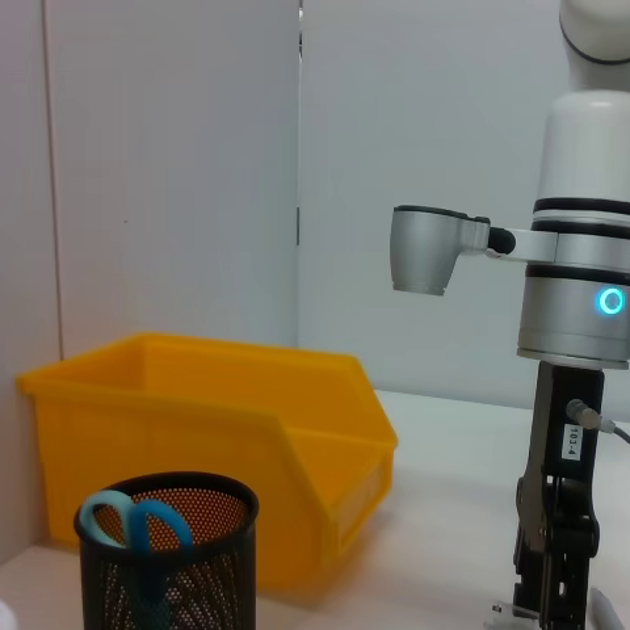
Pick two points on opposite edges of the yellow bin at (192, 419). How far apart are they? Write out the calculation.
True size ≈ 23.9 cm
Edges: (38, 441), (390, 481)
Size in the image = √((390 − 38)² + (481 − 441)²) = 354 px
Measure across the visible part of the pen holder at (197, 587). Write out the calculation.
True size ≈ 7.5 cm
Edges: (80, 551), (253, 551)
Size in the image = 253 − 80 = 173 px
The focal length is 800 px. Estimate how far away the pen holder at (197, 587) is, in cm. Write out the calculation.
Distance = focal length × true size / size in the image = 800 × 7.5 / 173 = 34.7 cm
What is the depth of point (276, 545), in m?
0.482
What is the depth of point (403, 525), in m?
0.590
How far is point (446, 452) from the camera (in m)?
0.734
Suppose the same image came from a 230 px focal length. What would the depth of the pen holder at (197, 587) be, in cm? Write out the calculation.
Distance = focal length × true size / size in the image = 230 × 7.5 / 173 = 10.0 cm
